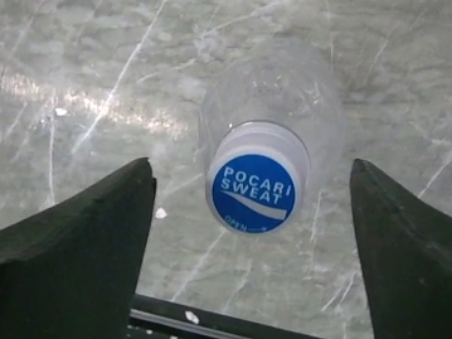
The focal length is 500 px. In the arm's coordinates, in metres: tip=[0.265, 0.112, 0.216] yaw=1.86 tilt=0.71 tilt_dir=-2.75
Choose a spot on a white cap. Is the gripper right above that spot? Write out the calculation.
White cap: at (259, 170)
Going straight down, the gripper lands at: (249, 172)
Gap right in the image ≈ 0.004 m
Gap up in the image ≈ 0.002 m
Image right, in the arm's axes = (cos(yaw), sin(yaw)) = (cos(1.86), sin(1.86)) = (-0.285, 0.958)
Image up, in the arm's axes = (-sin(yaw), cos(yaw)) = (-0.958, -0.285)
Move = gap right · image right + gap up · image up = 0.004 · (-0.285, 0.958) + 0.002 · (-0.958, -0.285) = (-0.003, 0.003) m
Target = tip + move = (0.265, 0.112) + (-0.003, 0.003) = (0.262, 0.115) m
Distance to move = √((-0.003)² + 0.003²) = 0.004 m
Lined up (within 0.02 m)? 0.004 < 0.02, so yes
